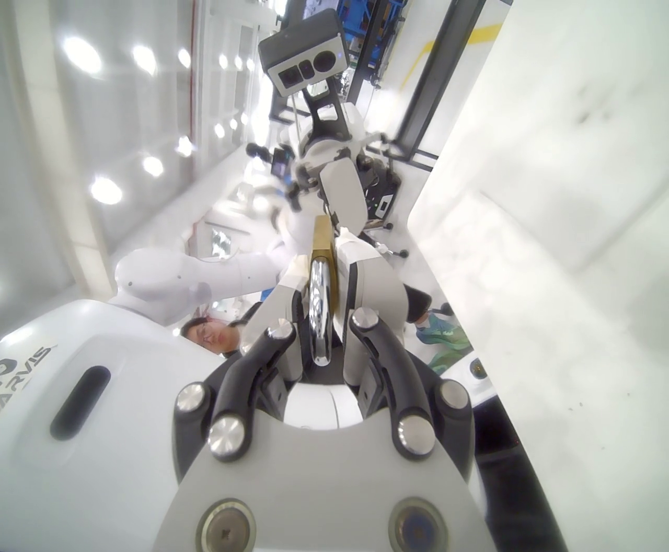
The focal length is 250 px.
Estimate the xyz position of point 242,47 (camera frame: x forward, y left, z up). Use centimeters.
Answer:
(449.3, 168.1, 409.2)

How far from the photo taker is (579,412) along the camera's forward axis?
181mm

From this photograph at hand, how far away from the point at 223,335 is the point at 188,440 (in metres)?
1.173

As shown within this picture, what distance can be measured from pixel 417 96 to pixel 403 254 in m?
1.028

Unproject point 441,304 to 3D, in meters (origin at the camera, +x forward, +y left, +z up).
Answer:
(1.279, -0.564, -0.203)

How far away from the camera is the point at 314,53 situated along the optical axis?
0.188m

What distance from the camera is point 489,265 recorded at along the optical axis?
0.313 m

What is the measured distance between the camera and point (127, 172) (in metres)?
3.645

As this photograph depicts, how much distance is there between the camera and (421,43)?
2349 mm

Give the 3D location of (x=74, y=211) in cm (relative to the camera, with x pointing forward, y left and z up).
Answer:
(303.1, 332.9, 69.2)

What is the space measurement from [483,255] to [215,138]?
5940 millimetres

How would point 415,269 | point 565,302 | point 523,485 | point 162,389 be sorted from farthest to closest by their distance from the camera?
1. point 415,269
2. point 523,485
3. point 162,389
4. point 565,302

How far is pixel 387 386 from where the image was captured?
0.069 metres

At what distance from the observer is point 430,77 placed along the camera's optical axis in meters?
1.121

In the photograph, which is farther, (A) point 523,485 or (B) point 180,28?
(B) point 180,28

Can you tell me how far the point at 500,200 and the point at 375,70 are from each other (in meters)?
3.912

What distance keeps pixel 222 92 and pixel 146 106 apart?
5.326ft

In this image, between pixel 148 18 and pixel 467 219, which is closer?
pixel 467 219

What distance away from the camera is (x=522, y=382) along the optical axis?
23.6 cm

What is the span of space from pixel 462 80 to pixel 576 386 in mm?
1785

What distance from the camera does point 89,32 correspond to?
2493 mm

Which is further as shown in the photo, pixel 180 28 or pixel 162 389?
pixel 180 28

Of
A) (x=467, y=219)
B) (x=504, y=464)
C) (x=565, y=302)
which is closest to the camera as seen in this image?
(x=565, y=302)
